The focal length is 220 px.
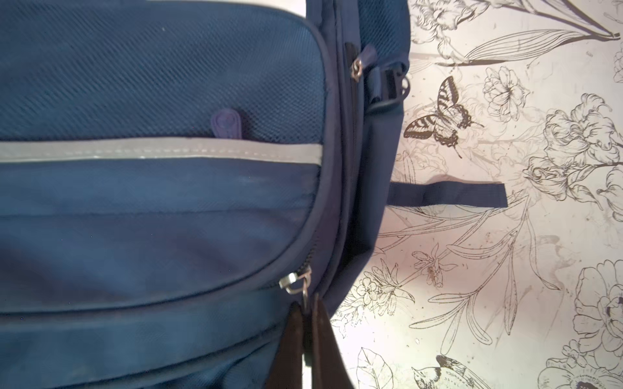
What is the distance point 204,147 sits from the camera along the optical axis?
0.086m

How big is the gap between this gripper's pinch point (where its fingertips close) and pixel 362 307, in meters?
0.135

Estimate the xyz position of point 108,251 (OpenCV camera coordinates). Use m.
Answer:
(-0.068, 0.020, 0.076)

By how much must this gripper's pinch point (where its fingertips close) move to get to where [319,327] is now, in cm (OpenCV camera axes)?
(0.4, -0.7, -2.0)

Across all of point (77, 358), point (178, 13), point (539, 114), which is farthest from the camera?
point (539, 114)

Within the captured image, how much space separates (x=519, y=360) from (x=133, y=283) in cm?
32.2

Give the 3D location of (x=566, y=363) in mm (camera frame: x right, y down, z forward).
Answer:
(254, 157, 213)

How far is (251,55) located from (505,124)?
289 millimetres

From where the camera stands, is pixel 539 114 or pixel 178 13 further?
pixel 539 114

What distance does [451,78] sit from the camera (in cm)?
25.1

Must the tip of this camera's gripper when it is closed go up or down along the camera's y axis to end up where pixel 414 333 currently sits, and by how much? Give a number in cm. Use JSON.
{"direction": "down", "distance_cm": 7.6}

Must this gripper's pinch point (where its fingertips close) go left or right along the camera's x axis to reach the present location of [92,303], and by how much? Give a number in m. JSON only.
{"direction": "left", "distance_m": 0.071}

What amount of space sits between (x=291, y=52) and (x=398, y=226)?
0.593ft

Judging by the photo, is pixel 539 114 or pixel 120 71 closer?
pixel 120 71

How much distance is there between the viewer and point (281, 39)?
0.107m

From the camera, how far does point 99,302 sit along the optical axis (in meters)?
0.073

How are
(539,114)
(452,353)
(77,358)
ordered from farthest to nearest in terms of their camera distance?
(539,114) > (452,353) > (77,358)

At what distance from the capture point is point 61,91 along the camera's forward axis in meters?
0.085

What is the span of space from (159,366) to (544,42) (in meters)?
0.459

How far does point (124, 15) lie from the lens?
10.0 cm

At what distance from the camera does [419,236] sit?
0.727 ft

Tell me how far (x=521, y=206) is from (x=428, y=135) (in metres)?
0.121

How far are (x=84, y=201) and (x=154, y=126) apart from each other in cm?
3.4

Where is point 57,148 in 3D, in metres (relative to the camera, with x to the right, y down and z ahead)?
(-0.087, -0.014, 0.077)

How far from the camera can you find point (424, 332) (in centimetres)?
20.9

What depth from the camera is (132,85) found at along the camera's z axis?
88mm

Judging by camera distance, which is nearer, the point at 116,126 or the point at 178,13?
the point at 116,126
